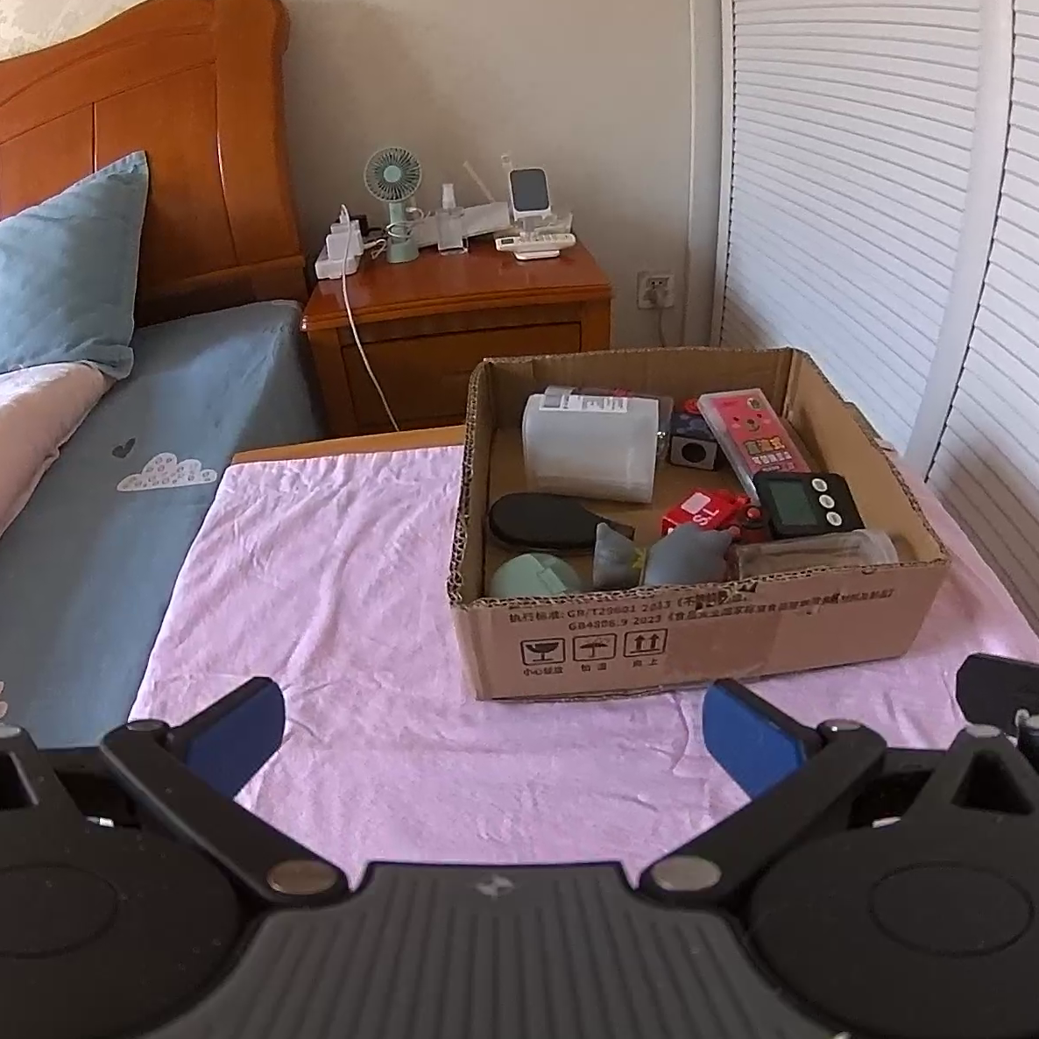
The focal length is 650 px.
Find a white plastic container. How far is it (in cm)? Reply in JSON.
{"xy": [588, 448], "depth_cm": 38.9}
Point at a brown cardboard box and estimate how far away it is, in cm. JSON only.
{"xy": [693, 642], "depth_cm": 29.3}
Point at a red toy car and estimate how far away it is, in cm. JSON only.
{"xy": [710, 514], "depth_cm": 35.3}
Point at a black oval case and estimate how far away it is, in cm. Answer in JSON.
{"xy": [541, 522], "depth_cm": 38.3}
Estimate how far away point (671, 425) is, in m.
0.43
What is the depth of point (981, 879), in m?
0.05
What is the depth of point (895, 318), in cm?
69.7
